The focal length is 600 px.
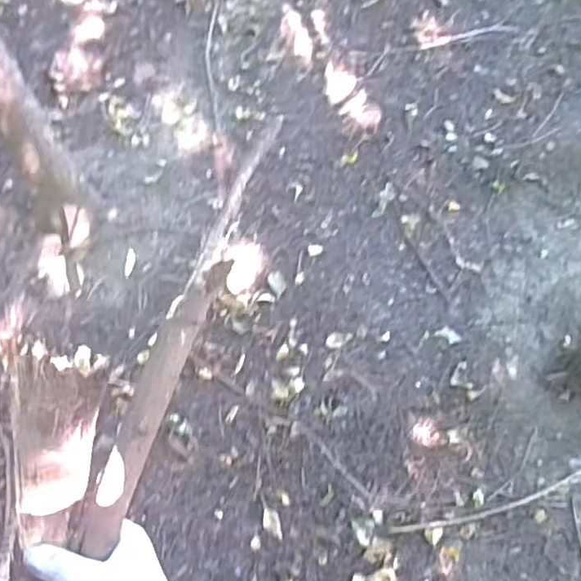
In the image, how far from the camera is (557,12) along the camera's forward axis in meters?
2.433

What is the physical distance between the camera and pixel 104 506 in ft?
1.344

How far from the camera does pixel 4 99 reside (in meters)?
1.386

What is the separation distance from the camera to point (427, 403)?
152.6 cm

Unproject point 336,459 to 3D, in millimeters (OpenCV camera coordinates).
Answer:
(116, 427, 1433)

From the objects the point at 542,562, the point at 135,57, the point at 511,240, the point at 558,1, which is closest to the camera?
the point at 542,562

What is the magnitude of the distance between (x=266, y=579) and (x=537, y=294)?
108.2 centimetres

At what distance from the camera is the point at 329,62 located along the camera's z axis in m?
2.194

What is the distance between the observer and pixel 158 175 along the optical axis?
1870 mm

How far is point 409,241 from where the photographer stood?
5.942 ft

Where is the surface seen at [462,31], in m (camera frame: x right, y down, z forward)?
(0.584, -0.836, 2.321)

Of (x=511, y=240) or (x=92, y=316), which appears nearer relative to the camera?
(x=92, y=316)

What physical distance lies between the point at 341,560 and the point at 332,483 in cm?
18.7

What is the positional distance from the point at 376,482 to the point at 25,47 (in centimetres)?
178.7

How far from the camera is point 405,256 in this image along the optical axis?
1.782m

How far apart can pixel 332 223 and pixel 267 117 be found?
442 millimetres

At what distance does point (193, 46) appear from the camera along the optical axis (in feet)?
7.056

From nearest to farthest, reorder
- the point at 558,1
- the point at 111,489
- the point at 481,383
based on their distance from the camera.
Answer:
the point at 111,489
the point at 481,383
the point at 558,1

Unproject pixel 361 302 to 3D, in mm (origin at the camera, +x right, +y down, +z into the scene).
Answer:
(192, 51, 1669)

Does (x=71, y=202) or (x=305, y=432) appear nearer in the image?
(x=305, y=432)

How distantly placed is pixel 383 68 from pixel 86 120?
97.4 cm

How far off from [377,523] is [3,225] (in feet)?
4.299
